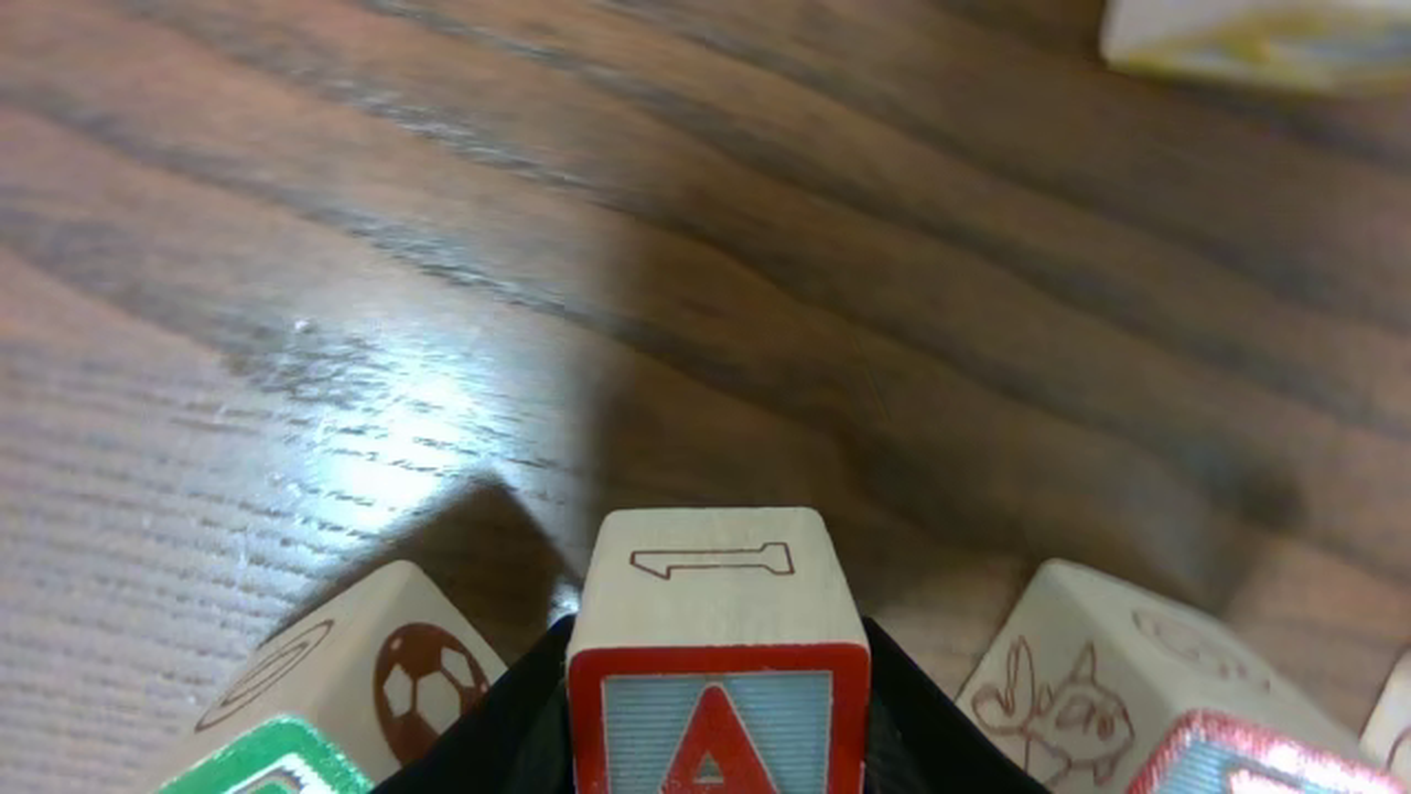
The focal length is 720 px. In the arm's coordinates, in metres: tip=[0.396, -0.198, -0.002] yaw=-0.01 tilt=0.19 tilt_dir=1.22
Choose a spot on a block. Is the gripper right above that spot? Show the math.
Block: at (717, 647)
Spot straight below the gripper: (703, 651)
Error right in the picture ≈ 0.001 m
Error up in the picture ≈ 0.016 m
Picture right, in the arm's axes = (cos(yaw), sin(yaw)) = (cos(-0.01), sin(-0.01)) = (1.000, -0.010)
Picture up, in the arm's axes = (-sin(yaw), cos(yaw)) = (0.010, 1.000)
Move = error right × picture right + error up × picture up = 0.001 × (1.000, -0.010) + 0.016 × (0.010, 1.000) = (0.001, 0.016) m
Target = tip + move = (0.396, -0.198) + (0.001, 0.016) = (0.397, -0.182) m
Length of the move = √(0.001² + 0.016²) = 0.016 m
Lined up (within 0.02 m)? 0.016 < 0.02, so yes
